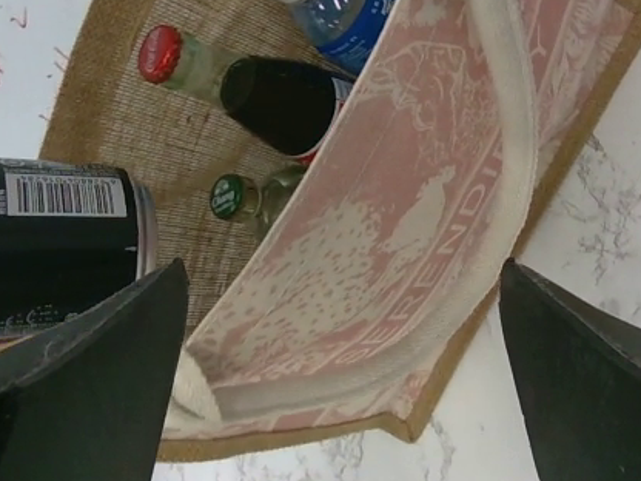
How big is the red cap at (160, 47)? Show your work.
Real span ≈ 2.6 cm
Endpoints: (150, 80), (168, 26)
Apparent span = sqrt((168 - 150)^2 + (80 - 26)^2) = 57 px
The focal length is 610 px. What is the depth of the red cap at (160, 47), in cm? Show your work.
Distance from the camera = focal length * real span / apparent span = 610 * 2.6 / 57 = 27.8 cm
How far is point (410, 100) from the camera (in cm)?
20.9
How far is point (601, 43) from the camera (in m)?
0.374
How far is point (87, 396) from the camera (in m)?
0.092
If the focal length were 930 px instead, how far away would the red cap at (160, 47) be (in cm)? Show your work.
Distance from the camera = focal length * real span / apparent span = 930 * 2.6 / 57 = 42.4 cm
